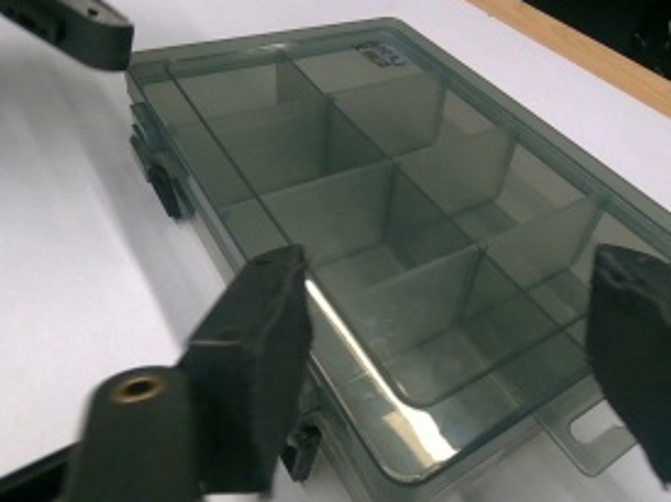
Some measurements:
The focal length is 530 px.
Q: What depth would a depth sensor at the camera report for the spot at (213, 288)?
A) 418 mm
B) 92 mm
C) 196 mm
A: C
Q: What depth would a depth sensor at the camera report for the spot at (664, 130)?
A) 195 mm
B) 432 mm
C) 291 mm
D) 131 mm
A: C
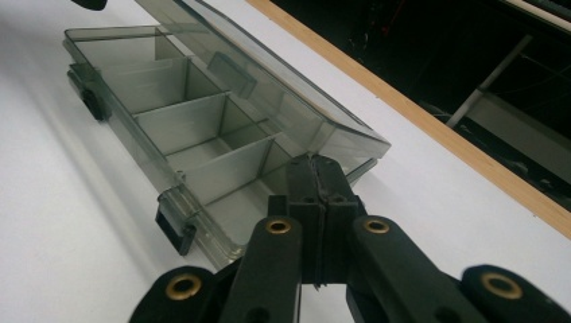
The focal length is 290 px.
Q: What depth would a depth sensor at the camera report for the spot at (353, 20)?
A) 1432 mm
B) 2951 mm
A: A
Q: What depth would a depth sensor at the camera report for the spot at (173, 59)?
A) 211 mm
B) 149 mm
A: A
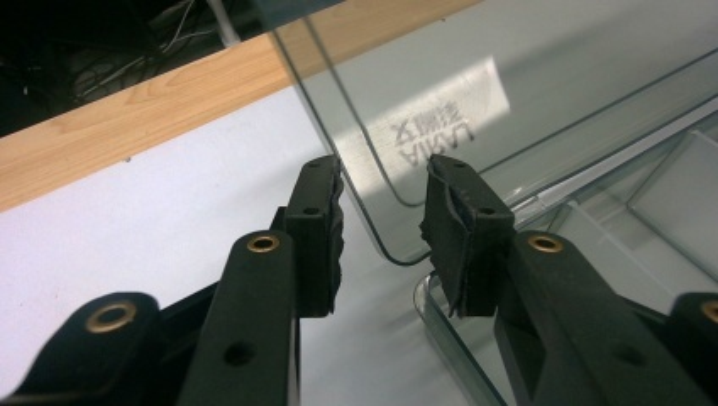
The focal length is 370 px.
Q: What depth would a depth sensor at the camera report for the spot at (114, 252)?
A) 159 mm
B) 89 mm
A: A
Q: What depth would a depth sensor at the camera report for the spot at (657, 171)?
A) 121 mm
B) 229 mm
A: A
